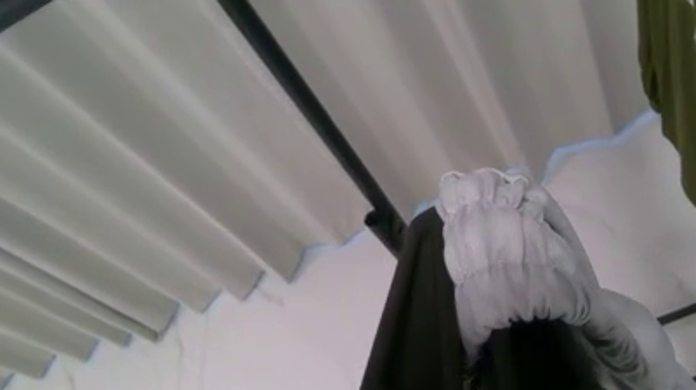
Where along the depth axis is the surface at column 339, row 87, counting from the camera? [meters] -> 1.339 m or so.
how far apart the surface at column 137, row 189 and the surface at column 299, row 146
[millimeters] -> That's roughly 416 mm.
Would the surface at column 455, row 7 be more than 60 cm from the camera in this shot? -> yes
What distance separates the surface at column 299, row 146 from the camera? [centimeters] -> 143.7 cm from the camera.
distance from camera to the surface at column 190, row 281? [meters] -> Its depth is about 1.740 m.
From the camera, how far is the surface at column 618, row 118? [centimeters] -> Somewhere near 141.5 cm.
